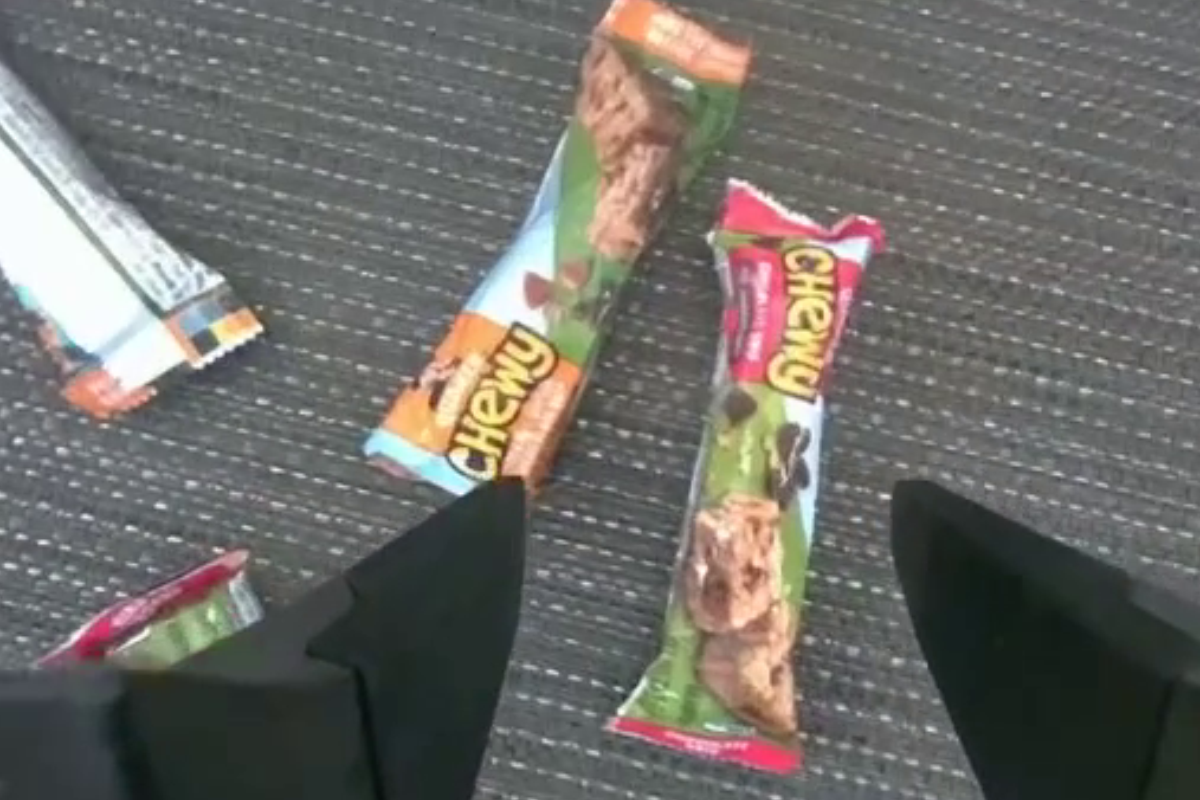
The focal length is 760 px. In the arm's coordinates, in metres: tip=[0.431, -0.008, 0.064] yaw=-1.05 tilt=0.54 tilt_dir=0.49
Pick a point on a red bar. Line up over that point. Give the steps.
Red bar: pixel (751, 502)
Where the gripper would land: (694, 527)
Error right in the picture: about 0.011 m
Error up in the picture: about 0.005 m
Picture right, in the arm's axes = (cos(yaw), sin(yaw)) = (cos(-1.05), sin(-1.05)) = (0.498, -0.867)
Picture up, in the arm's axes = (-sin(yaw), cos(yaw)) = (0.867, 0.498)
Move = error right * picture right + error up * picture up = 0.011 * (0.498, -0.867) + 0.005 * (0.867, 0.498) = (0.010, -0.007) m
New position = tip + move = (0.431, -0.008) + (0.010, -0.007) = (0.441, -0.015) m
Length of the move = sqrt(0.010^2 + (-0.007)^2) = 0.012 m
Lined up before moving (within 0.02 m)? 0.012 < 0.02, so yes
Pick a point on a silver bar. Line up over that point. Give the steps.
Silver bar: pixel (39, 195)
Where the gripper would land: (694, 527)
Error right in the picture: about -0.135 m
Error up in the picture: about 0.067 m
Picture right, in the arm's axes = (cos(yaw), sin(yaw)) = (cos(-1.05), sin(-1.05)) = (0.498, -0.867)
Picture up, in the arm's axes = (-sin(yaw), cos(yaw)) = (0.867, 0.498)
Move = error right * picture right + error up * picture up = -0.135 * (0.498, -0.867) + 0.067 * (0.867, 0.498) = (-0.009, 0.150) m
New position = tip + move = (0.431, -0.008) + (-0.009, 0.150) = (0.422, 0.142) m
Length of the move = sqrt((-0.009)^2 + 0.150^2) = 0.150 m
Lined up before moving (within 0.02 m)? 0.150 >= 0.02, so no
